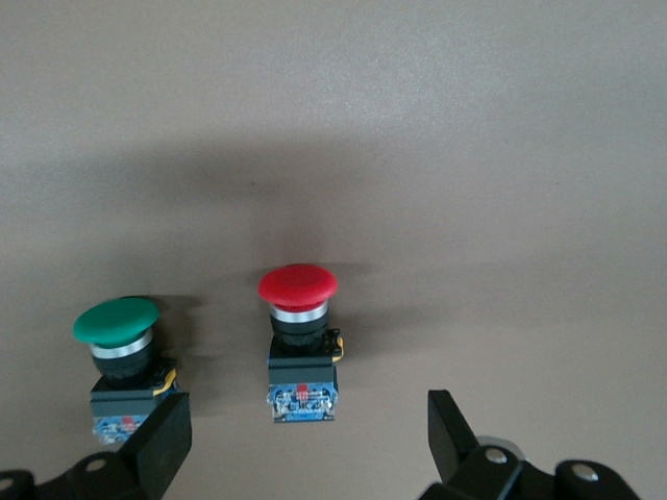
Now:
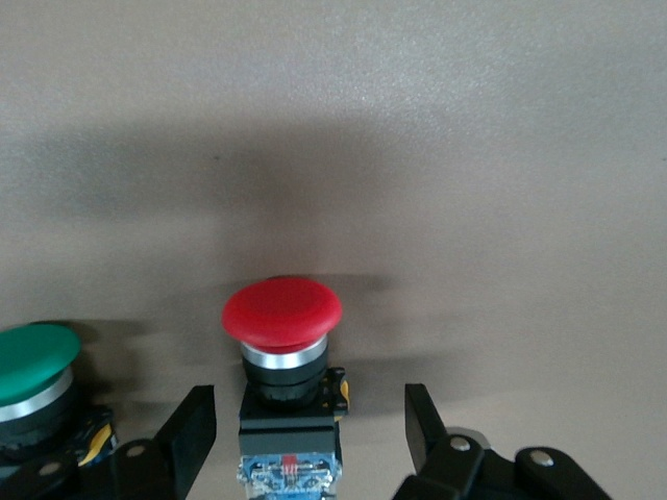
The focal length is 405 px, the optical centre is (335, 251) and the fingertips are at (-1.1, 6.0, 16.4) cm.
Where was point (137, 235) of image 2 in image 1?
[195, 235]
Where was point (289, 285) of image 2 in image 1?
[301, 269]
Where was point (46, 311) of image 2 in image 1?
[132, 289]
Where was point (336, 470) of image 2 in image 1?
[334, 396]
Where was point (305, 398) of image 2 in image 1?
[313, 345]
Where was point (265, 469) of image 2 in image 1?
[285, 395]
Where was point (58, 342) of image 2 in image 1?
[144, 309]
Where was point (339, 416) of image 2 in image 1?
[336, 357]
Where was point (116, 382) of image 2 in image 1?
[179, 340]
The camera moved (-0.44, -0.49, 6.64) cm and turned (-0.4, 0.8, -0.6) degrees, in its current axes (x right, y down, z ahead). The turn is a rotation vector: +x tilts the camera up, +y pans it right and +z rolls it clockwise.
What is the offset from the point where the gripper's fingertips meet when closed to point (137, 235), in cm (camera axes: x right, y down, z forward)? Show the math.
Same point in image 1: (195, 235)
Lens distortion: small
Without the rotation = (195, 235) rotated by (0.4, -0.8, 0.6) degrees = (189, 231)
Parallax in x = 189 - 137 = 52 px
Pixels from centre = 189 - 335 = -146 px
Depth = (focal length * move right - pixels from centre * move ahead) / parallax = (405 * (-0.44) - (-146) * 6.64) / 52 = (-178.2 - (-969.44)) / 52 = 791.24 / 52 = 15.2 cm
Right of the camera = (x - centre x) * depth / focal length = (137 - 335) * 15.2 / 405 = -7.4 cm
Down from the camera = (y - centre y) * depth / focal length = (235 - 251) * 15.2 / 405 = -0.6 cm
Offset = (right, down, depth) - fingertips = (-7.4, -0.6, 15.2) - (-1.1, 6.0, 16.4) = (-6.3, -6.6, -1.2) cm
Would the fingertips close on that exact spot? no
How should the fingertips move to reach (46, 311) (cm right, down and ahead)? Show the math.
Same point in image 1: (132, 289)
Lens distortion: small
Without the rotation = (132, 289) rotated by (0.4, -0.8, 0.6) degrees = (125, 284)
Parallax in x = 125 - 46 = 79 px
Pixels from centre = 125 - 335 = -210 px
Depth = (focal length * move right - pixels from centre * move ahead) / parallax = (405 * (-0.44) - (-210) * 6.64) / 79 = (-178.2 - (-1394.4)) / 79 = 1216.2 / 79 = 15.4 cm
Right of the camera ~ -11.2 cm
Down from the camera ~ 2.3 cm
Offset = (right, down, depth) - fingertips = (-11.2, 2.3, 15.4) - (-1.1, 6.0, 16.4) = (-10.1, -3.7, -1.0) cm
Would the fingertips close on that exact spot? no
